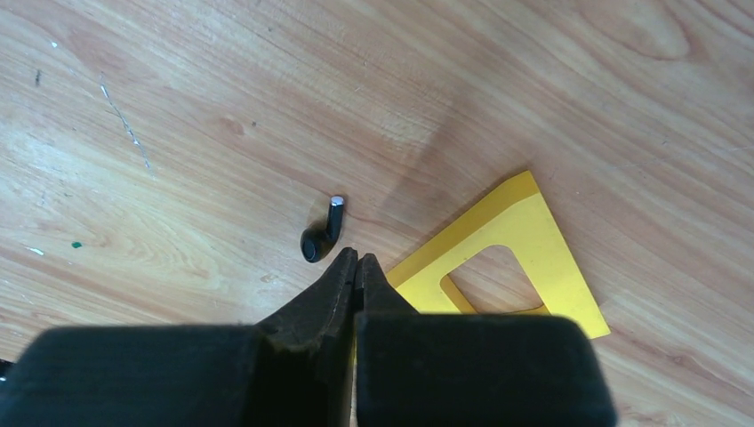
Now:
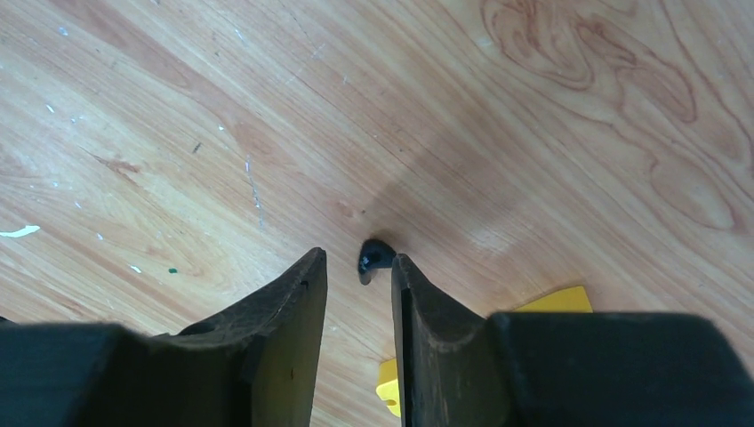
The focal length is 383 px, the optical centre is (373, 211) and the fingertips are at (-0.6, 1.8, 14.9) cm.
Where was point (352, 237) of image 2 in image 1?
[252, 159]
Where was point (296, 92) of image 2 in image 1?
out of view
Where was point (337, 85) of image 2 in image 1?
out of view
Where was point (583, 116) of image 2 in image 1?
out of view
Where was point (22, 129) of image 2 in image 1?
out of view
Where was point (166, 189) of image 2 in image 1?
[26, 141]
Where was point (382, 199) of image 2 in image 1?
[269, 102]
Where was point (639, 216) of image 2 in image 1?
[575, 61]
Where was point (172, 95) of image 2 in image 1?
out of view
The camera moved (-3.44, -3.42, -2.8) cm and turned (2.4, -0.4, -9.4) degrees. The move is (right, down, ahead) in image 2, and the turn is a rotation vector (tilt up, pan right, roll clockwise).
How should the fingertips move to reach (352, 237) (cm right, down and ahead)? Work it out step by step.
Match in image 1: (252, 159)
Lens distortion: small
Without the rotation = (252, 159) rotated by (-2.4, 0.4, 9.4) degrees = (264, 157)
Parallax in x = 264 − 352 = -88 px
Pixels from centre = 264 − 373 = -109 px
Depth = (focal length × move right − pixels from centre × move ahead) / parallax = (383 × (-3.44) − (-109) × (-2.8)) / (-88) = (-1317.52 − 305.2) / (-88) = -1622.72 / (-88) = 18.4 cm
Right of the camera = (x − centre x) × depth / focal length = (352 − 373) × 18.4 / 383 = -1.0 cm
Down from the camera = (y − centre y) × depth / focal length = (237 − 211) × 18.4 / 383 = 1.2 cm
From the fingertips = (right, down, depth) − fingertips = (-1.0, 1.2, 18.4) − (-0.6, 1.8, 14.9) = (-0.4, -0.6, 3.5) cm
If I closed now, would that point be between the fingertips? no
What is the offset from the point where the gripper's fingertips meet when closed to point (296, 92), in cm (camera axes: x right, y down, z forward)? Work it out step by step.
Match in image 1: out of view, so can't triangulate
Depth by eye ≈ 14.8 cm
Right of the camera = (x − centre x) × depth / focal length = (296 − 373) × 14.8 / 383 = -3.0 cm
Down from the camera = (y − centre y) × depth / focal length = (92 − 211) × 14.8 / 383 = -4.6 cm
From the fingertips = (right, down, depth) − fingertips = (-3.0, -4.6, 14.8) − (-0.6, 1.8, 14.9) = (-2.4, -6.4, -0.1) cm
If I closed now, would that point be between the fingertips? no
